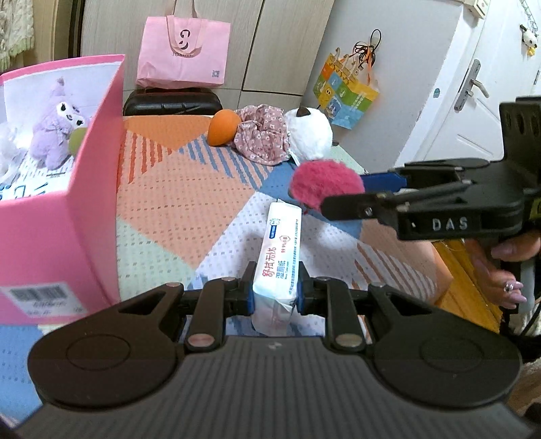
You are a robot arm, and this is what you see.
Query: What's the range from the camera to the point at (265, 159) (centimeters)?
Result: 31.6 centimeters
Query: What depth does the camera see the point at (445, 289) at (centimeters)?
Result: 24.7 centimeters
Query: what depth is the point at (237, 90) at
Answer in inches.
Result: 39.8 inches
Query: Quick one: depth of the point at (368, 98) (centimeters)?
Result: 78.4 centimeters
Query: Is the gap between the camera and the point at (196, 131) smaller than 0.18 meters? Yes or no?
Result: no
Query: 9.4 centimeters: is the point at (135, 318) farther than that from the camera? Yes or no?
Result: no
